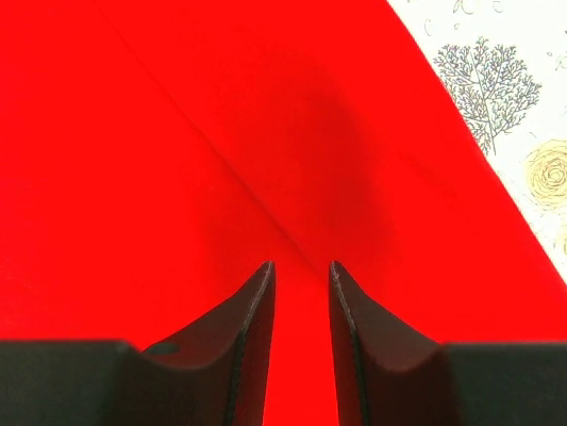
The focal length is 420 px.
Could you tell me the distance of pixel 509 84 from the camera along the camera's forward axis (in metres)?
0.205

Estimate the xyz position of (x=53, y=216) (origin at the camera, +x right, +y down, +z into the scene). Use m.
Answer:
(-0.124, 0.002, 0.230)

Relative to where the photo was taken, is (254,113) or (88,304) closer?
(254,113)

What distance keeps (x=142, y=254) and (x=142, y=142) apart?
2.37 inches

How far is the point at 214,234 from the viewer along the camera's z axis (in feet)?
0.740

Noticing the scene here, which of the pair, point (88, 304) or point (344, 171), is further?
point (88, 304)

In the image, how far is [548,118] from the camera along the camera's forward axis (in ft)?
0.679

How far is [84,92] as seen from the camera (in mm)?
215

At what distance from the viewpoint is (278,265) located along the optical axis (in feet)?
0.743

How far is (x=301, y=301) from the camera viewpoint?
0.230 meters

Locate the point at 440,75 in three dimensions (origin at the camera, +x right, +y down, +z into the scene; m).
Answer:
(0.079, -0.069, 0.206)

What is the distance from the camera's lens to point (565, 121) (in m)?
0.207

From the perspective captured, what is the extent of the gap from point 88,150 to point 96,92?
0.099 feet

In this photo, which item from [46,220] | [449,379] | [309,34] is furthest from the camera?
[46,220]

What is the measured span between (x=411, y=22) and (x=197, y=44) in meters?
0.105

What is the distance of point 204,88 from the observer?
209mm

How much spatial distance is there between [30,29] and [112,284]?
0.136 metres

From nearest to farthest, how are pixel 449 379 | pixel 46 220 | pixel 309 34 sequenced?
1. pixel 449 379
2. pixel 309 34
3. pixel 46 220

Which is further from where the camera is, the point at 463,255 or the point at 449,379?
the point at 463,255

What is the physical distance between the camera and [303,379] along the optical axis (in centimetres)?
24.1

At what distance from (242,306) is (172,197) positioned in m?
0.134

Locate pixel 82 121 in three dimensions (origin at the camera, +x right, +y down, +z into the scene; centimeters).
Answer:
(-10.3, -4.7, 21.9)

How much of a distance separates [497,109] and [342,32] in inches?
3.47
